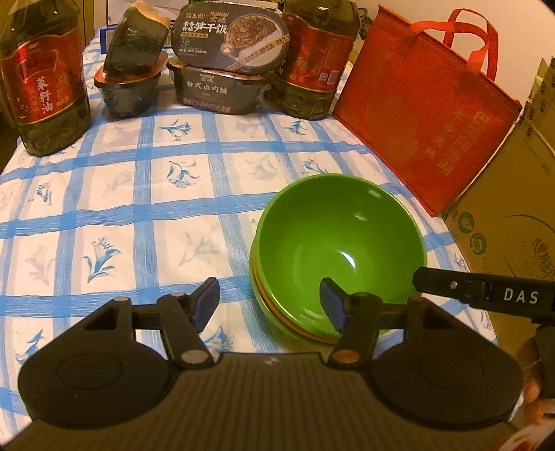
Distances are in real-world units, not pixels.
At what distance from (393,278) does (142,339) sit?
25.3 centimetres

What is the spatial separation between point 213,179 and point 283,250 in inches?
7.06

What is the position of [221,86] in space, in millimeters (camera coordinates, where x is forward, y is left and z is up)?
(418, 89, 242)

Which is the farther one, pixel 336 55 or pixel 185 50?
pixel 336 55

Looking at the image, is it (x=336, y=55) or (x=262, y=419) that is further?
(x=336, y=55)

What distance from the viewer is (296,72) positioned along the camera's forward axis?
449mm

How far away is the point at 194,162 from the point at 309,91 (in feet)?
0.91

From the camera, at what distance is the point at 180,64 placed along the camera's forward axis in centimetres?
39.8

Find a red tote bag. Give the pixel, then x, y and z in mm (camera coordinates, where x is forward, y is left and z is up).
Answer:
(426, 114), at (375, -280, 189)

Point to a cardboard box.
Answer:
(510, 222)

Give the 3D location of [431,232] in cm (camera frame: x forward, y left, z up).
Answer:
(40.1, -29.0, -2.3)

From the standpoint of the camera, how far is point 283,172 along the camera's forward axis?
408 mm

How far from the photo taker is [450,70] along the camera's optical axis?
297 millimetres

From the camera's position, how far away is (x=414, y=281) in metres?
0.17

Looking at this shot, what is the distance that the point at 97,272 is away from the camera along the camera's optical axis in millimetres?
250

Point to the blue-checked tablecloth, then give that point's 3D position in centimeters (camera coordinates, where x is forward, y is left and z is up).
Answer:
(145, 194), at (32.7, 17.2, 3.6)

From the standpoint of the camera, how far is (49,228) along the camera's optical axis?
10.15 inches

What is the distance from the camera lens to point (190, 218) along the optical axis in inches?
12.68

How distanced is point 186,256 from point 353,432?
28.0cm

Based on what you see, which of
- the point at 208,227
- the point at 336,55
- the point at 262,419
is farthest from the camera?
the point at 336,55
